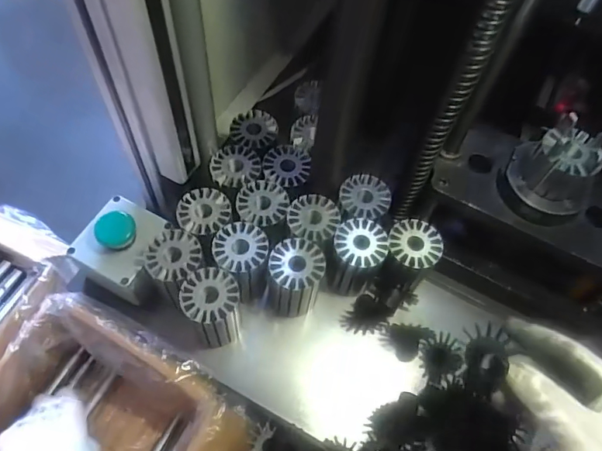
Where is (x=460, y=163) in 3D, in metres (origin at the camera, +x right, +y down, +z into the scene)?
(0.160, -0.062, 0.488)

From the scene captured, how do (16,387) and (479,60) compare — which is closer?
(479,60)

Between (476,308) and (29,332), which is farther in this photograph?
(476,308)

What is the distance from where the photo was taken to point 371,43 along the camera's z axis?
1.116ft

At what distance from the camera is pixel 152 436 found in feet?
1.758

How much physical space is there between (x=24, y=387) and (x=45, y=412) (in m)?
0.034

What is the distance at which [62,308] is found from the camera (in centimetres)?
47.7

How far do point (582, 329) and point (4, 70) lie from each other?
6.481ft

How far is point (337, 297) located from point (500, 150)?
8.81 inches

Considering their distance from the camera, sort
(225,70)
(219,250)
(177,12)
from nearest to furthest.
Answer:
(177,12) → (219,250) → (225,70)

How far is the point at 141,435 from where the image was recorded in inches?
21.04

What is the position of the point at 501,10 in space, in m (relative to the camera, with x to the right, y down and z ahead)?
(0.130, -0.139, 0.316)

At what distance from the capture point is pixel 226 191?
1.615 feet

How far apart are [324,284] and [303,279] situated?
3.05 inches

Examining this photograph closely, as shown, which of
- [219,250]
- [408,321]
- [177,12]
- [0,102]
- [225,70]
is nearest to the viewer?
[177,12]

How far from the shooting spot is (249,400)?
477 mm

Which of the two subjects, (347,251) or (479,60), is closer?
(479,60)

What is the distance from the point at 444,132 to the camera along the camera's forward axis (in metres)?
0.424

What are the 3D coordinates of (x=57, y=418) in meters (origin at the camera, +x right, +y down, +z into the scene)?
(-0.234, 0.186, 0.464)

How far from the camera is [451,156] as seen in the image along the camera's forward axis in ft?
1.606

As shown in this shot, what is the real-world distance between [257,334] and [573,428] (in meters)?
0.294

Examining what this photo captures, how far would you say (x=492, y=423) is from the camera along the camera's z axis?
0.445 metres

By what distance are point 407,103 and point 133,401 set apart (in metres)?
0.468
